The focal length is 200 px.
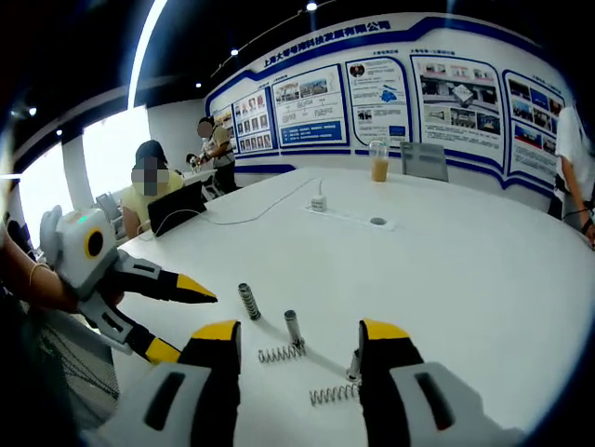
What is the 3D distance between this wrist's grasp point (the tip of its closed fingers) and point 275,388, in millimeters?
105

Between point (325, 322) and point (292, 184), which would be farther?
point (292, 184)

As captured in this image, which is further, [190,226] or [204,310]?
[190,226]

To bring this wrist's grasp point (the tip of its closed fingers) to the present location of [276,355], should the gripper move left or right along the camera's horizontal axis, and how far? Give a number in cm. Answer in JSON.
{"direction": "left", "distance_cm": 3.2}

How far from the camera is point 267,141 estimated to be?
2999mm

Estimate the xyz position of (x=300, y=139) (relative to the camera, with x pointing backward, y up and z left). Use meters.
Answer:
(-2.560, 1.287, 0.006)

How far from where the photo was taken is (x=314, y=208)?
0.533 m

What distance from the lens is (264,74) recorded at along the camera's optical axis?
2.343m

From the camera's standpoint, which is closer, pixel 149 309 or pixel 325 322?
pixel 325 322

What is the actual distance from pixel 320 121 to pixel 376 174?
188.4 centimetres

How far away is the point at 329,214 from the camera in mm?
516

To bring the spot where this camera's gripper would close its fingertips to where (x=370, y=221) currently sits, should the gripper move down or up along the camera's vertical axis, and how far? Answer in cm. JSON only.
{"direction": "up", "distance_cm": 8.4}

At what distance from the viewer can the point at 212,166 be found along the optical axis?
231.9cm

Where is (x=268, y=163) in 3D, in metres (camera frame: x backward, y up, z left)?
(-3.230, 1.161, 0.572)

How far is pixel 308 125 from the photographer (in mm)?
2368

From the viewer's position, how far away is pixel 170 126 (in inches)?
130.64

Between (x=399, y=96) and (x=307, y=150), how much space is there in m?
1.470

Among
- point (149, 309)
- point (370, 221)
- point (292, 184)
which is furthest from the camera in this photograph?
point (292, 184)

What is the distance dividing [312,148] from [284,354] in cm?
265.1

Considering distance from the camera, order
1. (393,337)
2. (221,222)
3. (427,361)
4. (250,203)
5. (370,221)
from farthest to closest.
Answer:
1. (250,203)
2. (221,222)
3. (370,221)
4. (427,361)
5. (393,337)

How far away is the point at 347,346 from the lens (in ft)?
0.614

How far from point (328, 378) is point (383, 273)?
0.188 meters

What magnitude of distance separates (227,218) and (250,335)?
44.0 cm

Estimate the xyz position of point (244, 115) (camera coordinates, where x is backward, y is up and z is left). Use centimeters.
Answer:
(-305.5, 210.3, 105.1)

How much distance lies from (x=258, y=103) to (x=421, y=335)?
347.8cm

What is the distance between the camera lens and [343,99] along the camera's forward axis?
6.163ft

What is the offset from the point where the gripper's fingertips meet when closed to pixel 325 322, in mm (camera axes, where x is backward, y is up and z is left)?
(-98, -53, -27)
